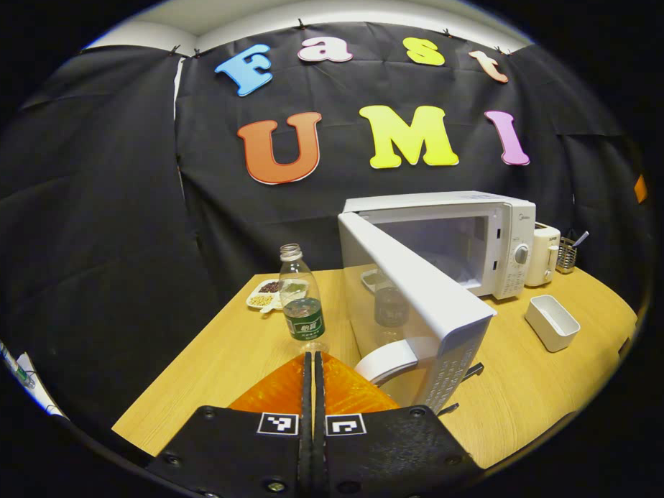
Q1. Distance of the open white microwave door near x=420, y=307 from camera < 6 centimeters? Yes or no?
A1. no

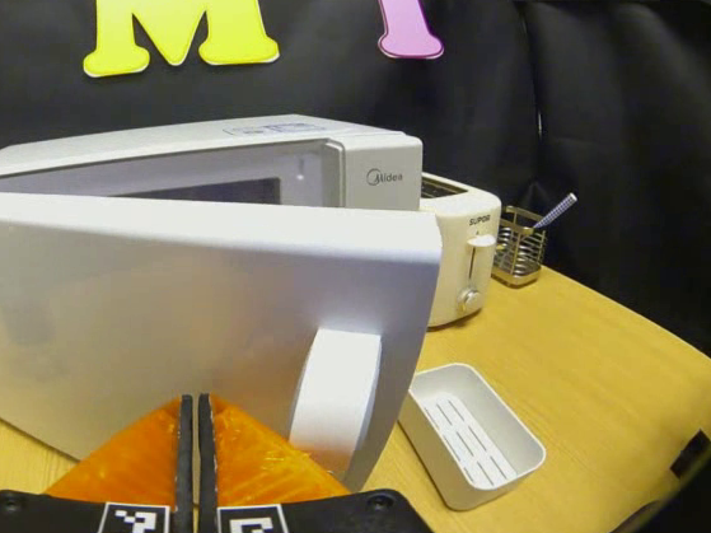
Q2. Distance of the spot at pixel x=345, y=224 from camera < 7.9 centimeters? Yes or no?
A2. no

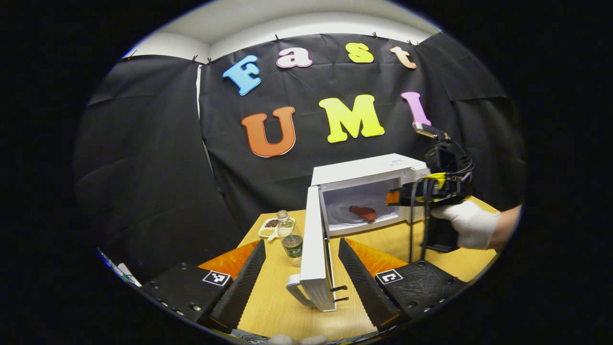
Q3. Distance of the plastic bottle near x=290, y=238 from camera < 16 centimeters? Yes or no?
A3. no

